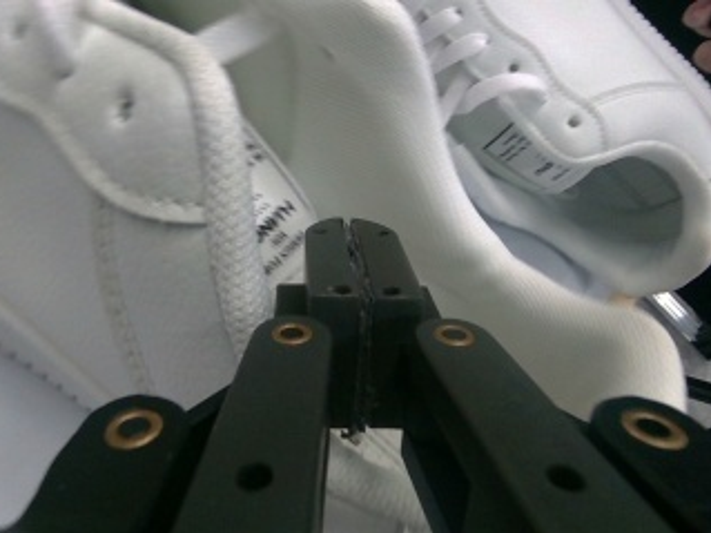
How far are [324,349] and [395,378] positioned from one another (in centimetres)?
2.0

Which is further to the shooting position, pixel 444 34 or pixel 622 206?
pixel 622 206

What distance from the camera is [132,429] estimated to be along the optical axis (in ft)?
0.195

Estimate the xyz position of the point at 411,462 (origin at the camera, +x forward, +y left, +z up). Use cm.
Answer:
(8.3, -0.9, -3.3)

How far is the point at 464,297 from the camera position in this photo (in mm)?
148

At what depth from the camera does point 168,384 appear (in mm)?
118

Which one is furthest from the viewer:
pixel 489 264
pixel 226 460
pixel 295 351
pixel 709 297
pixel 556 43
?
pixel 709 297

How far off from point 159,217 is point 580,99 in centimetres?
16.9

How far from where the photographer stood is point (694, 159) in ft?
0.716

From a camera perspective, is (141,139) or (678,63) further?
(678,63)

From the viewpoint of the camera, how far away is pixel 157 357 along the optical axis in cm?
11.5

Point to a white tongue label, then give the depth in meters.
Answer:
(522, 152), 0.206 meters

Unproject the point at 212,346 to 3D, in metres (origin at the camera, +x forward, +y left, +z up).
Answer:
(0.107, 0.032, -0.018)

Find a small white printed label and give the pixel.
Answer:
(273, 228)

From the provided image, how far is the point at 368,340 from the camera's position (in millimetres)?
87

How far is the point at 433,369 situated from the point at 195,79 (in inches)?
2.65

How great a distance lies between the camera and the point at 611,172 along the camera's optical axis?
27.5 cm

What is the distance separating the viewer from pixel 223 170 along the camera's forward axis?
90 mm
